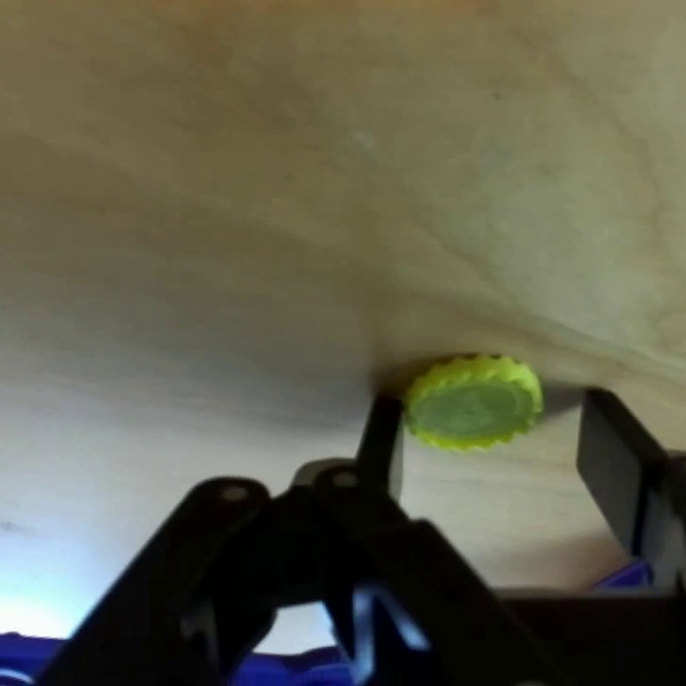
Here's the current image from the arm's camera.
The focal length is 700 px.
(1) Can you estimate how wide the round yellow plastic disc at (475, 396) actually is?
Solution: Roughly 3 cm
(2) Work out how far the round yellow plastic disc at (475, 396) is from the camera's viewpoint.
Solution: Roughly 15 cm
